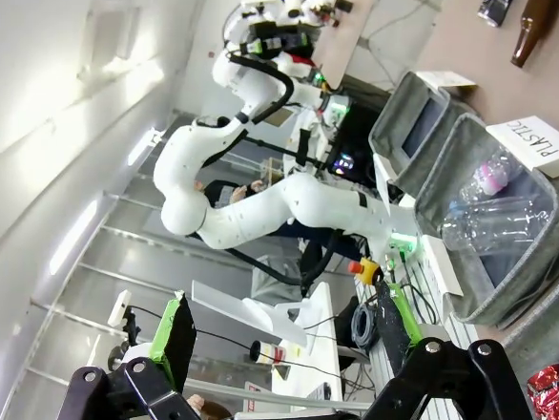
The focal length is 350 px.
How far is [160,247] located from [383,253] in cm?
285.3

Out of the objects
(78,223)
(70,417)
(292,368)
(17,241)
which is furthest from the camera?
(78,223)

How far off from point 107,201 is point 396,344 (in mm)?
3739

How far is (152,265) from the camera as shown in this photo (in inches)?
122.20

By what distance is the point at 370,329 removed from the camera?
93.5 cm

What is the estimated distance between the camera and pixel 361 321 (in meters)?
1.023

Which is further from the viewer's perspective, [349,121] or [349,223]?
[349,121]

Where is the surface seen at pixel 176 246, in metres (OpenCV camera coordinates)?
(-1.022, 0.364, 3.357)

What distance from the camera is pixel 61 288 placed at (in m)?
2.484

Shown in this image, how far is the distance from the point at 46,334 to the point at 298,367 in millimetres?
2187

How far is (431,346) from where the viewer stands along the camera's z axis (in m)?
0.095

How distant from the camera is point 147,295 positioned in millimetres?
2839

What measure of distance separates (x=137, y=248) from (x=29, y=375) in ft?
5.351

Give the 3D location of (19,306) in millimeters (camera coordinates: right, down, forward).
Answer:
(-1995, 734, 2073)

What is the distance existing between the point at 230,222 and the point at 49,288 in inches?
98.59

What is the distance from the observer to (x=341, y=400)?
2.767 ft

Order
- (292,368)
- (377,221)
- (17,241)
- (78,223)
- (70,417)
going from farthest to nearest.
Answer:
(78,223) > (17,241) > (292,368) > (377,221) > (70,417)

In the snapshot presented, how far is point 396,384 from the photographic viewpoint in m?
0.081

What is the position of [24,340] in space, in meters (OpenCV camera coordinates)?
(-1.955, 0.991, 2.025)

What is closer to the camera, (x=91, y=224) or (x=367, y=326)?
(x=367, y=326)

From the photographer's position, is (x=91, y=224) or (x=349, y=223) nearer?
(x=349, y=223)

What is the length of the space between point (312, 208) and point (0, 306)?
239.5cm

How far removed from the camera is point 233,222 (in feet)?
2.725
